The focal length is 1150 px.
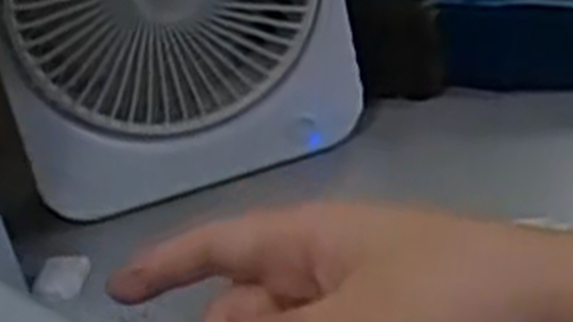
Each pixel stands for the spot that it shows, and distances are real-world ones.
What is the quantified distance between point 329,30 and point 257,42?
1.68 inches

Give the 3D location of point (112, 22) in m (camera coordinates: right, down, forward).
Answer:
(-0.094, -0.074, 0.613)

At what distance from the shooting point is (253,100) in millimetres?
650

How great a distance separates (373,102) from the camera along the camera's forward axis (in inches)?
27.83

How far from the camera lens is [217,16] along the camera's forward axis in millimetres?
614

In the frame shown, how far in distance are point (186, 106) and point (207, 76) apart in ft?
0.074

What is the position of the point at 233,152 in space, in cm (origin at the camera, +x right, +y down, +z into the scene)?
(-3.0, -0.5, 66.1)

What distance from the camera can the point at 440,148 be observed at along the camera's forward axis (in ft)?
2.188

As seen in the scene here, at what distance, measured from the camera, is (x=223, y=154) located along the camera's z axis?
661mm

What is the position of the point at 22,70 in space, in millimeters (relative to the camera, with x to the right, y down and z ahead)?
(-137, -47, 595)

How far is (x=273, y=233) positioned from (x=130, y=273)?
0.180 ft

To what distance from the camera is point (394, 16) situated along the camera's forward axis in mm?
703

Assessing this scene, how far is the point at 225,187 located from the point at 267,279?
274 mm

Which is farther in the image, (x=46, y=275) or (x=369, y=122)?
(x=369, y=122)

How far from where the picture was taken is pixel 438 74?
2.313ft

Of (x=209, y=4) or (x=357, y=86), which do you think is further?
(x=357, y=86)

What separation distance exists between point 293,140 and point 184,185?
6.9 centimetres

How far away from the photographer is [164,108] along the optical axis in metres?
0.646

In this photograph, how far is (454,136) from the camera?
0.675 meters

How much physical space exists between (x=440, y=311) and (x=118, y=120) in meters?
0.317

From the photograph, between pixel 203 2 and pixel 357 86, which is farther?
pixel 357 86
